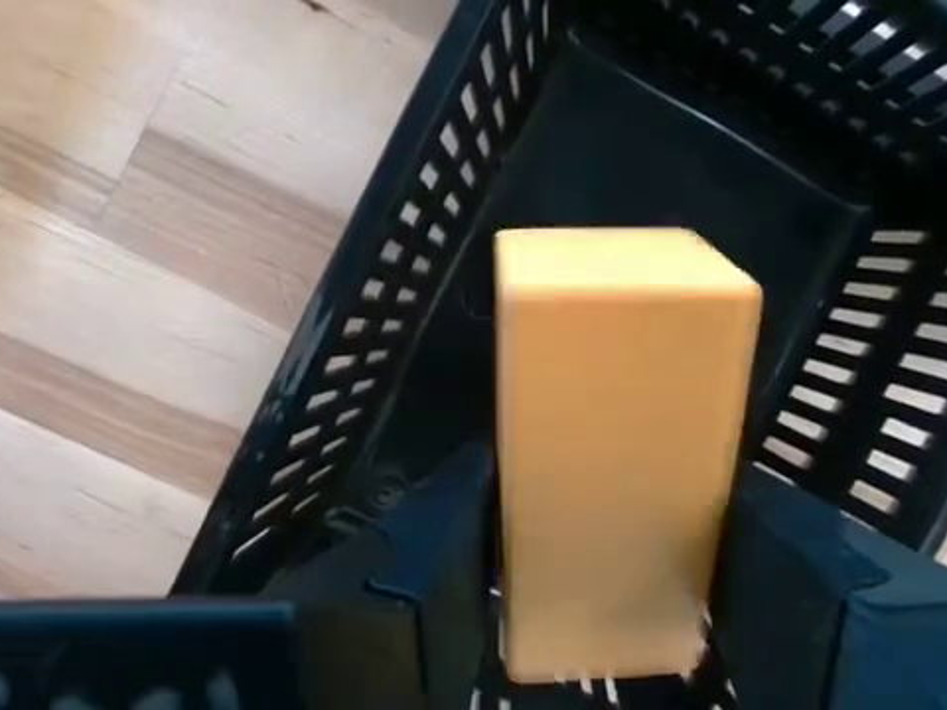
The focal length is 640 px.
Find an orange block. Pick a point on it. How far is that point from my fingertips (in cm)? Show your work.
Where the fingertips would meet: pixel (597, 466), depth ≈ 10.9 cm
Orange block: pixel (618, 444), depth ≈ 7.8 cm
Forward = object depth - fingertip depth = 7.8 - 10.9 = -3.1 cm
Right of the fingertips ≈ 0.0 cm
Down from the fingertips ≈ -0.8 cm
Distance = √(forward² + right² + down²) = √((-3.1)² + 0.0² + (-0.8)²) = 3.2 cm
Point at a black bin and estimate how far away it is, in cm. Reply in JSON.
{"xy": [918, 217], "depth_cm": 13.8}
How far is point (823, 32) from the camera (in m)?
0.116
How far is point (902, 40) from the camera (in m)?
0.109
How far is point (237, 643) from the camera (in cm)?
3.5
